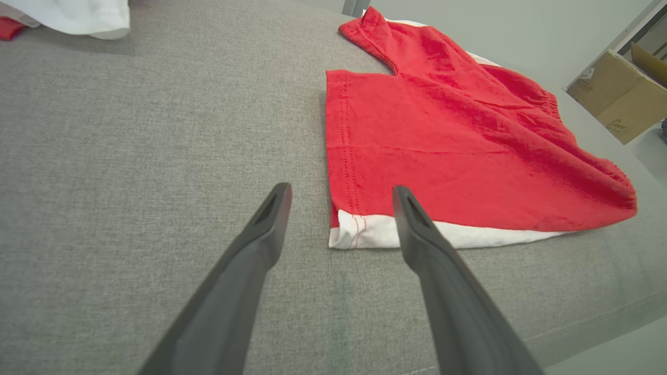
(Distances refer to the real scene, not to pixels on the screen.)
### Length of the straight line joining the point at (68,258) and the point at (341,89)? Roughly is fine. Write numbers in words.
one hundred eighty-four millimetres

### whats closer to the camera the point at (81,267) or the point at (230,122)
the point at (81,267)

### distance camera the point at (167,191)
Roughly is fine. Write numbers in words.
one hundred thirty-one millimetres

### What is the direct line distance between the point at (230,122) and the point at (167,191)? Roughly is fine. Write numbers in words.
sixty millimetres

